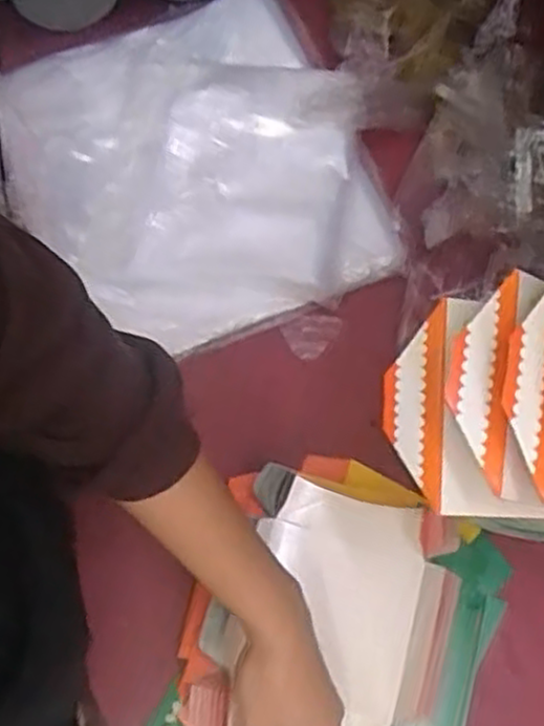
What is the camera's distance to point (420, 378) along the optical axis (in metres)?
0.399

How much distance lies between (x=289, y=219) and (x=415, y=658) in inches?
13.70

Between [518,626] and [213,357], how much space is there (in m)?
0.307

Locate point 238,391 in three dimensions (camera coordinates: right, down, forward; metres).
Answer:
(-0.027, 0.023, 0.635)

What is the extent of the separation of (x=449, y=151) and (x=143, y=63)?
0.288m

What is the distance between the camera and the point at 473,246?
0.653 m

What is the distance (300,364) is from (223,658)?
9.23 inches

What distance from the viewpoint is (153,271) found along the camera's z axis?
64.3 cm

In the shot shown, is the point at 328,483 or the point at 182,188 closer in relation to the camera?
the point at 328,483

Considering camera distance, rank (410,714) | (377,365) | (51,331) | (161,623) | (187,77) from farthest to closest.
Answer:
(187,77)
(377,365)
(161,623)
(410,714)
(51,331)

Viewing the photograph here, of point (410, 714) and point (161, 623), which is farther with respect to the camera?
point (161, 623)

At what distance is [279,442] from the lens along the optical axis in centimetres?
62.6

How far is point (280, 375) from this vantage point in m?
0.635

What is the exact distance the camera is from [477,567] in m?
0.556

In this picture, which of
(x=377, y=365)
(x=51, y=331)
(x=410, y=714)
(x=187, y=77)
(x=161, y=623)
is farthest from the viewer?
(x=187, y=77)

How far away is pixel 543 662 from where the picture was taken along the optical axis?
1.851 ft

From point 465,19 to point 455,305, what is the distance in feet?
1.325

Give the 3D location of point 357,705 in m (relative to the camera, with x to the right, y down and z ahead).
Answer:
(0.057, 0.229, 0.528)

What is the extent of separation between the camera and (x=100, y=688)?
1.816 ft

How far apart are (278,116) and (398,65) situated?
11.2 cm

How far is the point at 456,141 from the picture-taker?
66.6 centimetres

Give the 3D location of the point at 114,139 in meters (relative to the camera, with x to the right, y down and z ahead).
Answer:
(-0.142, -0.202, 0.707)

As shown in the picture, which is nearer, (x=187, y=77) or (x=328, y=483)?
(x=328, y=483)
